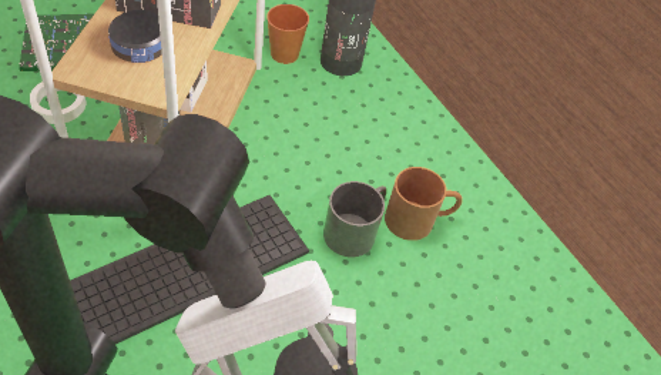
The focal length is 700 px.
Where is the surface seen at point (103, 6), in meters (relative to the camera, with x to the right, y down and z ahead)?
(-0.355, -0.283, 1.074)

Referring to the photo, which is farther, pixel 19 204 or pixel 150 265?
pixel 150 265

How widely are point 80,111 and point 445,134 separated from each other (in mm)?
694

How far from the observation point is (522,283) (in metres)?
1.186

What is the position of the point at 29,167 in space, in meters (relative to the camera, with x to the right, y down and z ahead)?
(-0.228, -0.015, 0.516)

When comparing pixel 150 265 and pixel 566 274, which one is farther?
pixel 566 274

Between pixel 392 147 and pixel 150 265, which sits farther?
pixel 392 147

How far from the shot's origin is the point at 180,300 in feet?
3.501

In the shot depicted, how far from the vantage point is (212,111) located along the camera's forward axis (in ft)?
4.315

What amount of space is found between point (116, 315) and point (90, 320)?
0.038 m

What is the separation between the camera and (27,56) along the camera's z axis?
1359mm

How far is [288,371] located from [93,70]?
549 mm

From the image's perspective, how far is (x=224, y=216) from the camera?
1.926 ft

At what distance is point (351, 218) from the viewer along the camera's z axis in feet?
3.997

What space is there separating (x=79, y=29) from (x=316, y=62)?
499 millimetres

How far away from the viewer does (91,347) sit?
81.2 cm

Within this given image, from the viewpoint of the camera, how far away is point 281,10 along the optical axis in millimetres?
1417
